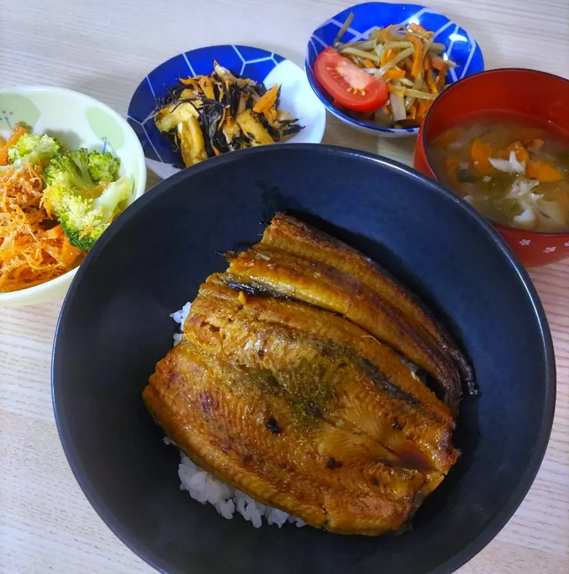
What is the direct line distance between the broccoli floret at (82, 196) and the blue and white plate at (237, 64)?
Approximately 12.6 cm
What distance separates the grilled eel fillet at (313, 383) from the hijiki seaweed dish at (221, 115)?
Approximately 18.2 cm
What's the depth to the blue and white plate at (237, 64)?
Approximately 45.4 cm
Guess how far the tomato slice at (349, 83) is from the lens.
Approximately 43.9 cm
Range to the hijiki seaweed dish at (221, 115)?
Approximately 43.7 cm
Is the grilled eel fillet at (313, 383) in excess of 20 cm from the lens? True or false?
True
